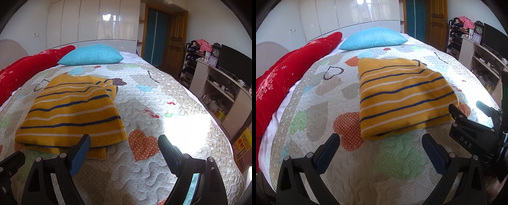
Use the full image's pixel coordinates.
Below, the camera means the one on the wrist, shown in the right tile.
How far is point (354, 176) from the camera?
12.7 cm

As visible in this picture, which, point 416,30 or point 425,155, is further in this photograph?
point 416,30

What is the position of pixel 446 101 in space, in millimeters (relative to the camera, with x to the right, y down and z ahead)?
(137, -9, 169)

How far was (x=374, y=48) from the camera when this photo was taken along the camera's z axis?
49.5cm

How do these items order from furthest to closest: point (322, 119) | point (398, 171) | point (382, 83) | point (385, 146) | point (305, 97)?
point (305, 97) → point (322, 119) → point (382, 83) → point (385, 146) → point (398, 171)

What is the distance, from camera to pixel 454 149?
135mm

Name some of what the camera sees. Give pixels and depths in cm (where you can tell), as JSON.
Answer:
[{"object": "long red pillow", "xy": [287, 75]}, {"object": "blue cushion", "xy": [373, 38], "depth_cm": 48.3}, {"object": "quilt", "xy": [319, 101], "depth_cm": 26.4}, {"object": "sweater", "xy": [401, 96], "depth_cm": 17.4}]

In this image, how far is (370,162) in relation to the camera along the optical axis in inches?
5.61

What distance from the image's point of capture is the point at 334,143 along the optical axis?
9.1 centimetres

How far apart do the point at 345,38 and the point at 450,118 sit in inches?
56.49

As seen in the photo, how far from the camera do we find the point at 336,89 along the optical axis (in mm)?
292

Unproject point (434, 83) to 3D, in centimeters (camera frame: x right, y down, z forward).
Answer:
(11.7, -4.8, 18.5)

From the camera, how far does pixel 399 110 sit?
161 millimetres

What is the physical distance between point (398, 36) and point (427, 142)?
2.016 feet

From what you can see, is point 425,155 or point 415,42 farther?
point 415,42

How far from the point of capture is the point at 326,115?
224 millimetres

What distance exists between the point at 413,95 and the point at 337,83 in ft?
0.87

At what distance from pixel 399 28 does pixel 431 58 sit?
6.128ft
